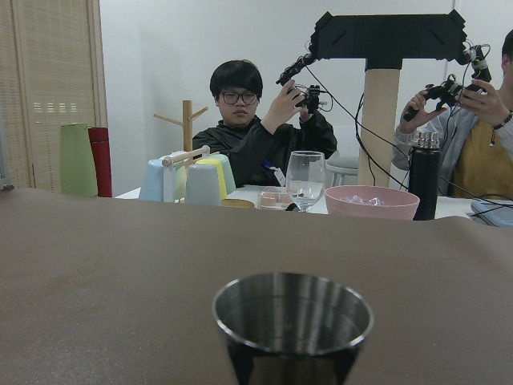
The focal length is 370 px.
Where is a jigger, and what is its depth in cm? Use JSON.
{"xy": [294, 329], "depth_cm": 18.5}
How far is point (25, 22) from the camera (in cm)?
140.0
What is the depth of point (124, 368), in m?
0.253
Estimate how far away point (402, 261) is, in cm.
44.1
